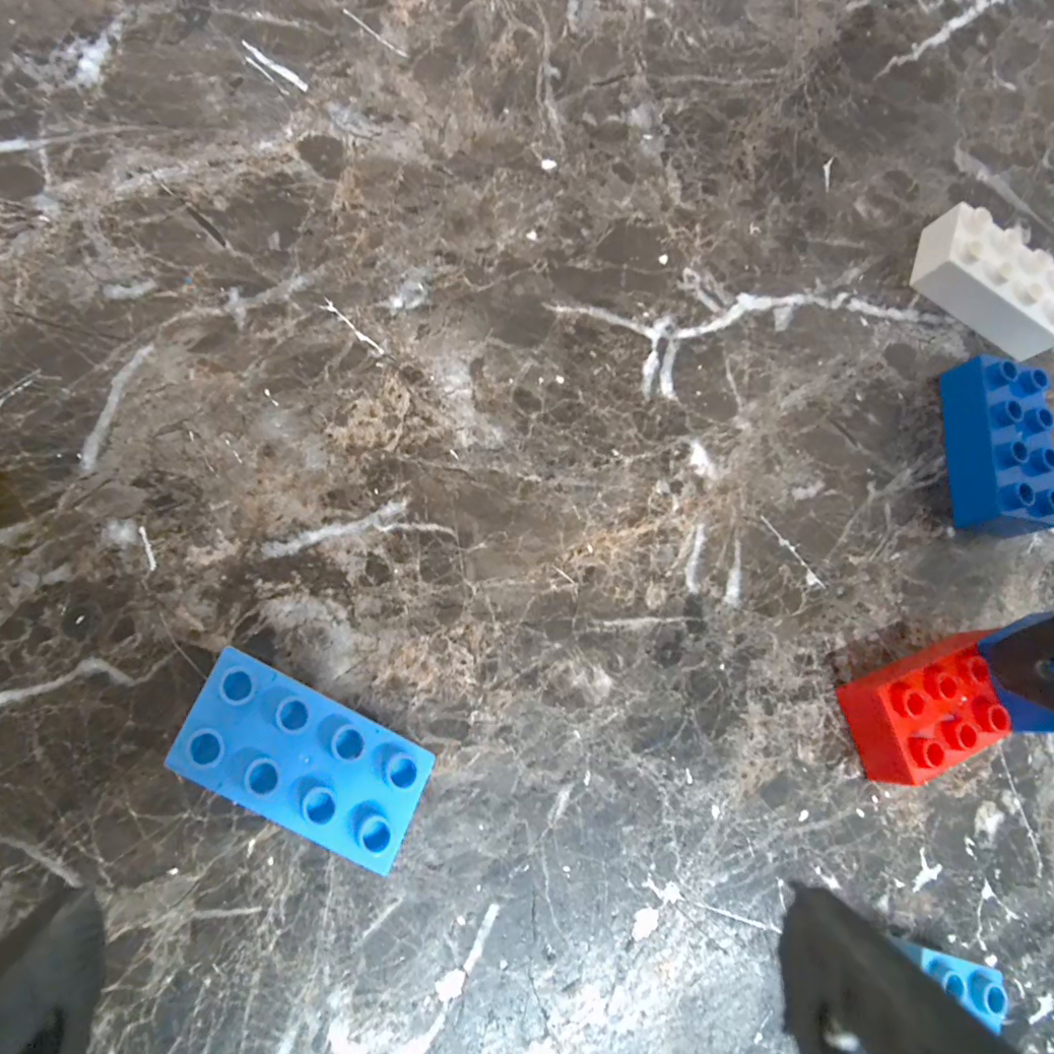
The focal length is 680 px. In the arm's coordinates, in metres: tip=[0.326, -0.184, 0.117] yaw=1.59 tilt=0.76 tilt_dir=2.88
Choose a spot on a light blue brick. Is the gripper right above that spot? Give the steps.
Light blue brick: at (301, 760)
Going straight down, the gripper lands at: (357, 840)
Gap right in the image ≈ -0.016 m
Gap up in the image ≈ 0.019 m
Image right, in the arm's axes = (cos(yaw), sin(yaw)) = (cos(1.59), sin(1.59)) = (-0.019, 1.000)
Image up, in the arm's axes = (-sin(yaw), cos(yaw)) = (-1.000, -0.019)
Move = gap right × image right + gap up × image up = -0.016 × (-0.019, 1.000) + 0.019 × (-1.000, -0.019) = (-0.019, -0.016) m
Target = tip + move = (0.326, -0.184) + (-0.019, -0.016) = (0.307, -0.200) m
Distance to move = √((-0.019)² + (-0.016)²) = 0.025 m
Lined up (within 0.02 m)? 0.025 ≥ 0.02, so no
